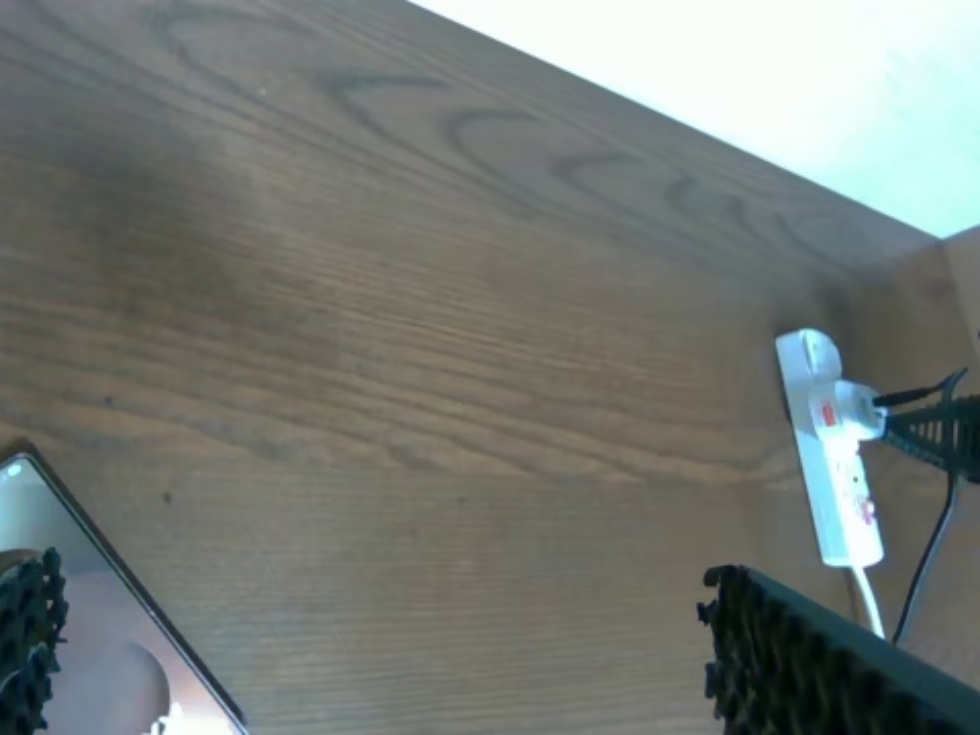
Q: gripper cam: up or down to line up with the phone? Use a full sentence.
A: To be aimed dead at the phone, I should move in my camera view down.
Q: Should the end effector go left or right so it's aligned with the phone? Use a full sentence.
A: With respect to the fingers, the phone is located on the left.
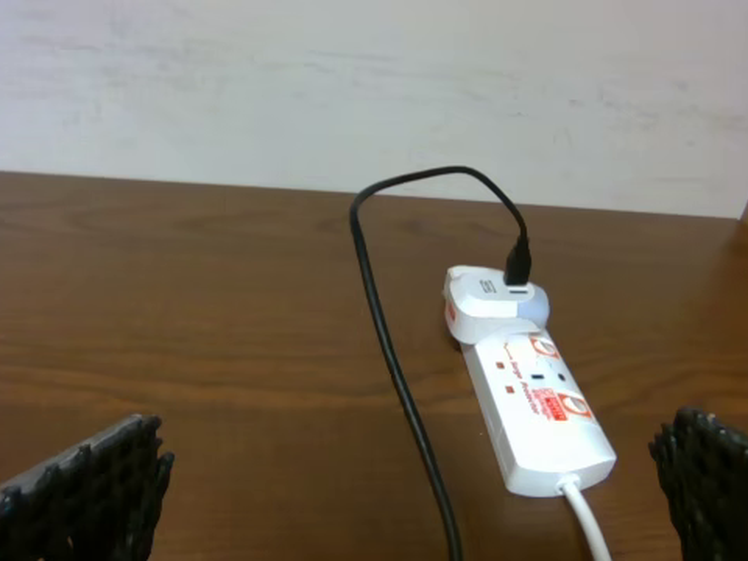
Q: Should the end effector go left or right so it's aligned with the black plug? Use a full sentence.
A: With respect to the fingers, the black plug is located on the right.
